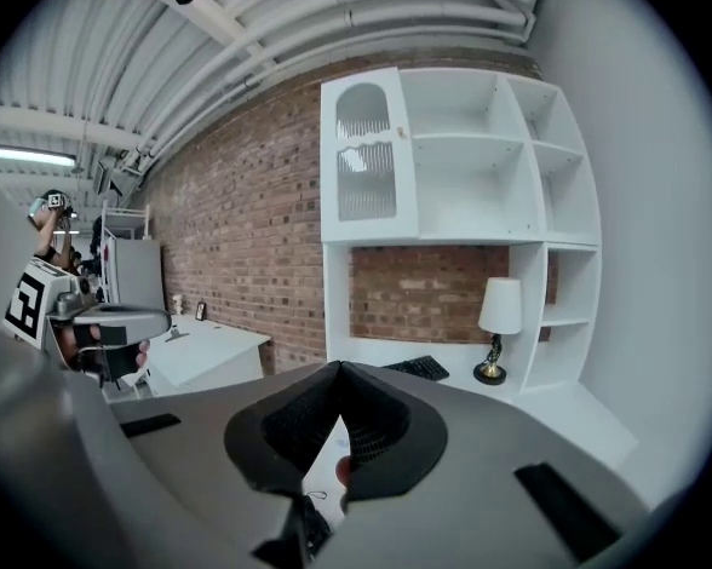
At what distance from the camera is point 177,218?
126.2cm

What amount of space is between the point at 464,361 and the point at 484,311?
27.8 cm

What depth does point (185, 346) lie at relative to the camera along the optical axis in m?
0.787

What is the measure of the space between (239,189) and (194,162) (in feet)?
2.793

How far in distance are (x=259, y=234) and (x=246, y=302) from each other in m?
0.468

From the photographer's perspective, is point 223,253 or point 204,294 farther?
point 204,294

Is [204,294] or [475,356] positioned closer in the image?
[475,356]

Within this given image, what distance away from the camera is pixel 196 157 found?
1104 millimetres

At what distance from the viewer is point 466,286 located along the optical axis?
0.767 m

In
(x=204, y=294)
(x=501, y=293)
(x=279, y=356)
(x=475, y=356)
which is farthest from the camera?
(x=204, y=294)

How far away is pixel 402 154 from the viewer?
46.7 cm

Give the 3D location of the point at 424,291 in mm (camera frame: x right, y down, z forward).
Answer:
(315, 32, 819)

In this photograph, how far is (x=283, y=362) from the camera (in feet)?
3.581

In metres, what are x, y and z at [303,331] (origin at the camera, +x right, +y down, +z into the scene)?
(-0.303, 0.273, 1.018)

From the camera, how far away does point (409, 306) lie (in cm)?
84.6

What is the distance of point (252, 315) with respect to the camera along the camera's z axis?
111.0 cm

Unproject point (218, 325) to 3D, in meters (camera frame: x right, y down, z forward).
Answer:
(-1.047, 0.325, 1.176)

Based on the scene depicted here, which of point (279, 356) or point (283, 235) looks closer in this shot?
point (283, 235)

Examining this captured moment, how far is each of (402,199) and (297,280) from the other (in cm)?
71.2

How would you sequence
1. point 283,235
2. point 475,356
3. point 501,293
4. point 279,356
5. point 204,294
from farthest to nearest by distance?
point 204,294, point 279,356, point 283,235, point 475,356, point 501,293

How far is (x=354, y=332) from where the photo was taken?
3.068 ft

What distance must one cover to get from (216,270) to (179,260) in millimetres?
661

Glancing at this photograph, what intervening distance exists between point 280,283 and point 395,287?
0.650 metres
